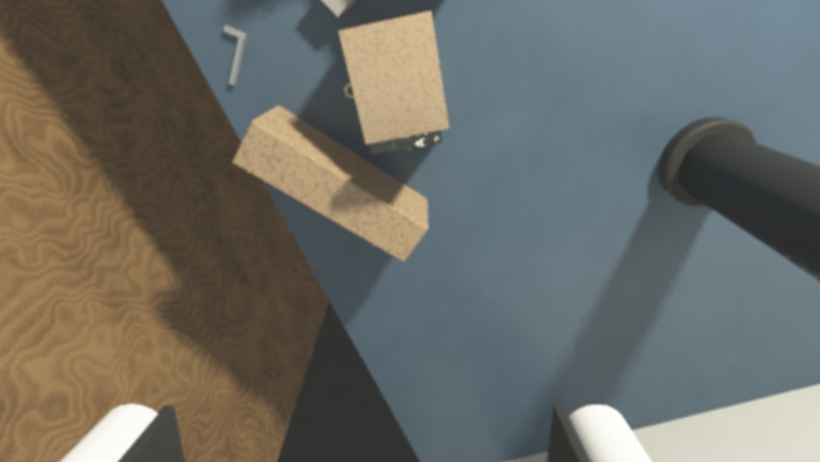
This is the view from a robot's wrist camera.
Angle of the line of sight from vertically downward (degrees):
24
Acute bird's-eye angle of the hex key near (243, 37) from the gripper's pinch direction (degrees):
67
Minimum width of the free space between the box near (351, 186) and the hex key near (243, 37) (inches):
1.7
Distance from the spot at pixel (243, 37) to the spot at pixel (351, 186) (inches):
6.8
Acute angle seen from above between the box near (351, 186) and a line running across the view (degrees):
33
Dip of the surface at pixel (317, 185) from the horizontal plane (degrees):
0
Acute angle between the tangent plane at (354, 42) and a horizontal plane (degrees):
0
